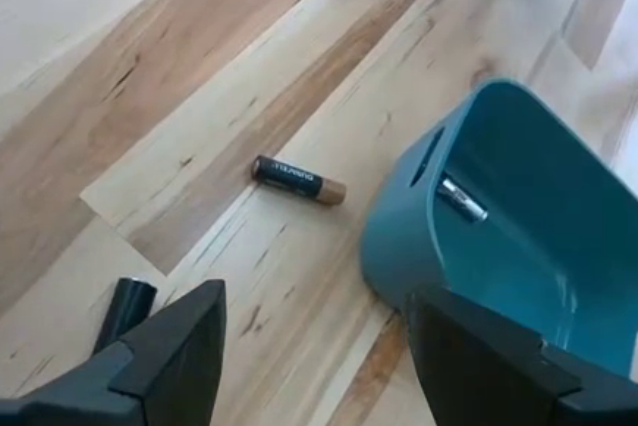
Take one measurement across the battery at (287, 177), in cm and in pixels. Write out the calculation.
Real size ≈ 4.4 cm
Edge pixels: (253, 166), (343, 196)
Size in pixels = √((343 - 253)² + (196 - 166)²) = 95 px
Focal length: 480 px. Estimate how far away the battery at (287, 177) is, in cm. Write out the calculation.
Depth = focal length × real size / size in pixels = 480 × 4.4 / 95 = 22.2 cm
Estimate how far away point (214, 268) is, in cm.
19.1
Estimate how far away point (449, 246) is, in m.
0.246
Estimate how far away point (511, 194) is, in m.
0.254
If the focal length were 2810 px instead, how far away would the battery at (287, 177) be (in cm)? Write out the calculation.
Depth = focal length × real size / size in pixels = 2810 × 4.4 / 95 = 130.1 cm
